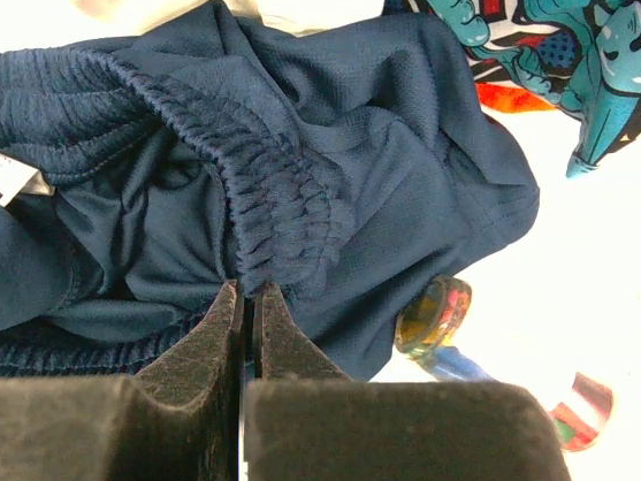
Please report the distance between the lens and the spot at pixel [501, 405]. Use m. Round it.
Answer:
Approximately 0.03 m.
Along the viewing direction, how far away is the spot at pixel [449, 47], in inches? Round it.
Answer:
Somewhere near 7 in.
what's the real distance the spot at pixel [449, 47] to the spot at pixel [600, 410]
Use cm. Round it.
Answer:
About 17 cm.
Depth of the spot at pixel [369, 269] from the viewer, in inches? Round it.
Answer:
Its depth is about 9 in.
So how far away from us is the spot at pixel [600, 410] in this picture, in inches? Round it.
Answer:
Its depth is about 9 in.
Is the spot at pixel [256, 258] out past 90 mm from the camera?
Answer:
yes
